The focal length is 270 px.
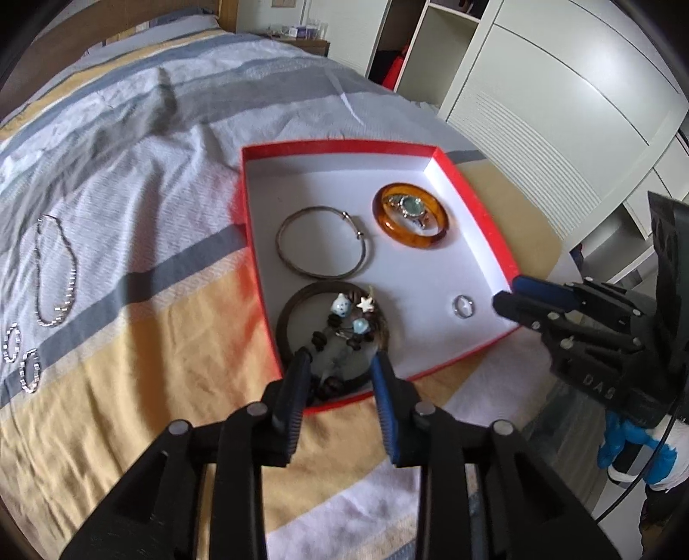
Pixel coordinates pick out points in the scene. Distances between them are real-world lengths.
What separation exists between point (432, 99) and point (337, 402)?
162.8cm

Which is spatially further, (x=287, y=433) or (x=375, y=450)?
(x=375, y=450)

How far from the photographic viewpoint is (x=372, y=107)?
0.326 metres

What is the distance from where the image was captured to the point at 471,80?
694 millimetres

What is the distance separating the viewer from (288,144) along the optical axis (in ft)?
0.657

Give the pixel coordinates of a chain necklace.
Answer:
[56,276]

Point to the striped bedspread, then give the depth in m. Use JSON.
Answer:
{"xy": [151, 142], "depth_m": 0.208}

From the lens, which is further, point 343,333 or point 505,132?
point 505,132

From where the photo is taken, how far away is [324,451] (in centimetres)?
13.9

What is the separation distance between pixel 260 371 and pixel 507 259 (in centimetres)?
21.8

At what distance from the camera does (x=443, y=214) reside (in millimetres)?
235

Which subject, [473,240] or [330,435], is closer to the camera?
[330,435]

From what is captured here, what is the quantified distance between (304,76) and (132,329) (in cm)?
47.0

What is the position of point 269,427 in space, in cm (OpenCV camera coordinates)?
(-2.2, 4.3, 7.3)

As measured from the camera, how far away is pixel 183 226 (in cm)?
18.3

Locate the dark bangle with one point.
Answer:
[293,317]

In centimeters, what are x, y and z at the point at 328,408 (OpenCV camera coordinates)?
(-0.6, 5.9, 12.2)

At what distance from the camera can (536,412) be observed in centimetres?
16.0

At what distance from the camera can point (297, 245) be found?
200 millimetres

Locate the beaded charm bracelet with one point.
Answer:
(347, 321)
